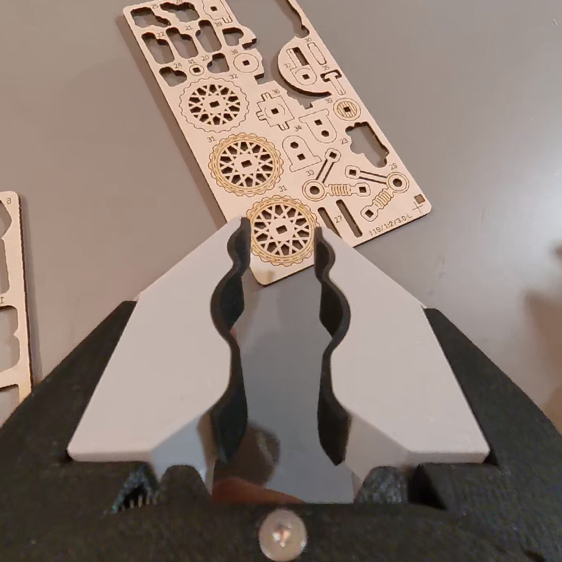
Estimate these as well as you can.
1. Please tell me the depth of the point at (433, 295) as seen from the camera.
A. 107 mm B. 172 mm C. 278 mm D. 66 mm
B
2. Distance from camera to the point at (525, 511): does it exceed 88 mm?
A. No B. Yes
A
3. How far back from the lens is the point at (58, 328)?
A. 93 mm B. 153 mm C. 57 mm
B
